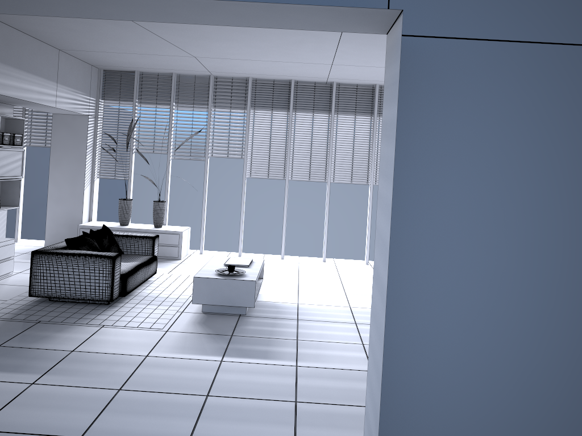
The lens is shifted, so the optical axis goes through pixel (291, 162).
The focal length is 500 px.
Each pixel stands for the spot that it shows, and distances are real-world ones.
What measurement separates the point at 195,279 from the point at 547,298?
367 cm

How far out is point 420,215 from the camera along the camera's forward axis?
7.44ft

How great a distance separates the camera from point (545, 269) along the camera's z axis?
7.39 ft

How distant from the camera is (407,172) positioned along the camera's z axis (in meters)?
2.27

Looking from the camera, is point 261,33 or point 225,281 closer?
point 225,281

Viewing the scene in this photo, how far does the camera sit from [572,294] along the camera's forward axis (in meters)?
2.25

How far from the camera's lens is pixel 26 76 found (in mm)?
6362

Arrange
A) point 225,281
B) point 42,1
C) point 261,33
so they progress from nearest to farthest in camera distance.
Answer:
point 42,1, point 225,281, point 261,33

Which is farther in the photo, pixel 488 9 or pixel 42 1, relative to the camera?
pixel 488 9

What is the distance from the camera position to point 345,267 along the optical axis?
8.12m

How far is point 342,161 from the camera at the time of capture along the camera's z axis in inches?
337

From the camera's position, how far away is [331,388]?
3.63m

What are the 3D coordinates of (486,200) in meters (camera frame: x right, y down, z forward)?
(0.88, 0.17, 2.26)

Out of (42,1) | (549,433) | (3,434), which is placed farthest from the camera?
(3,434)

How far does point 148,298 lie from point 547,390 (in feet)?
14.4

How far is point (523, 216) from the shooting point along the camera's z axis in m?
2.26

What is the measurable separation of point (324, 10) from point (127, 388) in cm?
290

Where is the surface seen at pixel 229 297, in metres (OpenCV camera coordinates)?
(-0.64, 1.39, 5.17)

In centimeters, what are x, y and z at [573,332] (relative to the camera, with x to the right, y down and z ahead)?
(127, 76, 225)

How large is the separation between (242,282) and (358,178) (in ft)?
12.8

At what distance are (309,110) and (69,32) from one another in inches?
156

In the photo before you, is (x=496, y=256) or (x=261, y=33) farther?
(x=261, y=33)

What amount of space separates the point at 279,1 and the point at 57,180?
23.6ft
